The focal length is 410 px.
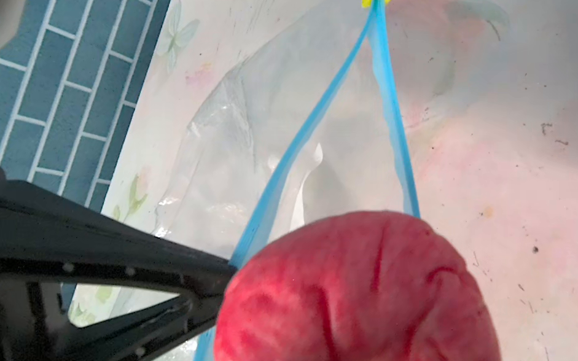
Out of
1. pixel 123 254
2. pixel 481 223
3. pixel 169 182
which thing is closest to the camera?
pixel 123 254

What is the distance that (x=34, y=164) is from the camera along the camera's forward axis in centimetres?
67.6

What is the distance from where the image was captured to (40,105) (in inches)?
26.00

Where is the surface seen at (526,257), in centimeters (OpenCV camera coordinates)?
(12.8, 3.9, 20.7)

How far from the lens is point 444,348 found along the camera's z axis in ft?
0.253

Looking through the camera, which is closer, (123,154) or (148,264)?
(148,264)

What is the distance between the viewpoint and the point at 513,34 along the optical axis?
0.232m

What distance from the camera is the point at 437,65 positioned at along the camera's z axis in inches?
10.65

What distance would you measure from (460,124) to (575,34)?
0.080m

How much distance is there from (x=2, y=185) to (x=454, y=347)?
5.35 inches

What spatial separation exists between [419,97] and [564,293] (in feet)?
0.475

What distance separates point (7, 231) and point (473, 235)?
0.693 ft

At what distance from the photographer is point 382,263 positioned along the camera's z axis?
8.2cm

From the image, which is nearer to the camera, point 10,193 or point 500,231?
point 10,193

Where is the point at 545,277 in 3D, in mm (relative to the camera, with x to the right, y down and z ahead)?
(133, 47, 198)

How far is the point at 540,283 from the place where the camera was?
0.654ft

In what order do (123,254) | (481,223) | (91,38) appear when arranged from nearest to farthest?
(123,254) → (481,223) → (91,38)

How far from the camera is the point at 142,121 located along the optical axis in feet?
2.118

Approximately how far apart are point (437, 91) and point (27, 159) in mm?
617

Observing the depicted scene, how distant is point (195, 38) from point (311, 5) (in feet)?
0.749

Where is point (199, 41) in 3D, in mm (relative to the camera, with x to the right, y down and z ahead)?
(-111, -171, 561)

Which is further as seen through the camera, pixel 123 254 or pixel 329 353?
pixel 123 254

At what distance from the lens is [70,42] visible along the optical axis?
0.659 metres
